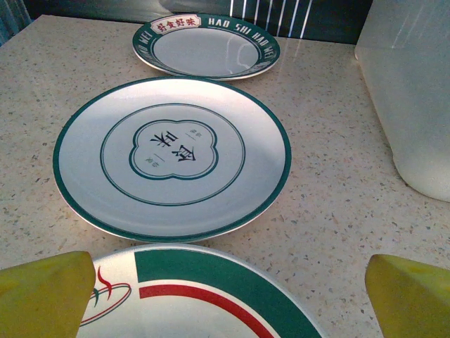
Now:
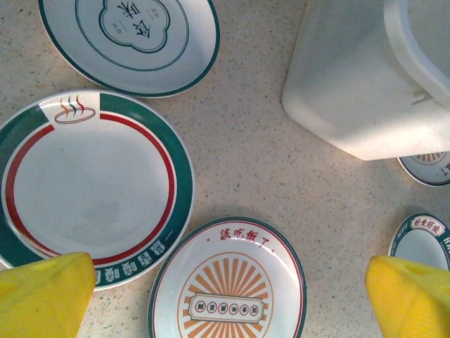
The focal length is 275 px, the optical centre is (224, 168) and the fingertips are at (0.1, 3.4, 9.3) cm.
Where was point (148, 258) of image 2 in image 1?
out of view
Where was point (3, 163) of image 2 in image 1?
out of view
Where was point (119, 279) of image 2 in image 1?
out of view
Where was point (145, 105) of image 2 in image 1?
[210, 251]
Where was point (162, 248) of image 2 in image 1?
out of view
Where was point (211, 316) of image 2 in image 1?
out of view
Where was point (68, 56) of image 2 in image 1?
[90, 215]
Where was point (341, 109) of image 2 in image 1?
out of view
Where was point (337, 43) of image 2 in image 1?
out of view
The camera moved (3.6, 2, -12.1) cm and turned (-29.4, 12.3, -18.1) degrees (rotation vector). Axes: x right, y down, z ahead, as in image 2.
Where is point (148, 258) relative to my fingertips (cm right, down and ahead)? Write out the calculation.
In image 1: out of view, so can't triangulate
Depth ~ 25.7 cm
Right of the camera ~ -7.3 cm
Down from the camera ~ 8.4 cm
From the fingertips = (right, down, depth) - fingertips = (-7.3, 8.4, 25.7) - (0.1, 3.4, 9.3) = (-7.4, 5.0, 16.4) cm
Between the fingers? no
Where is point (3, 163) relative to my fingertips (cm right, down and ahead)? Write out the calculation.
In image 1: out of view, so can't triangulate
Depth ~ 22.6 cm
Right of the camera ~ -18.5 cm
Down from the camera ~ -0.5 cm
From the fingertips = (right, down, depth) - fingertips = (-18.5, -0.5, 22.6) - (0.1, 3.4, 9.3) = (-18.6, -3.9, 13.3) cm
Between the fingers? no
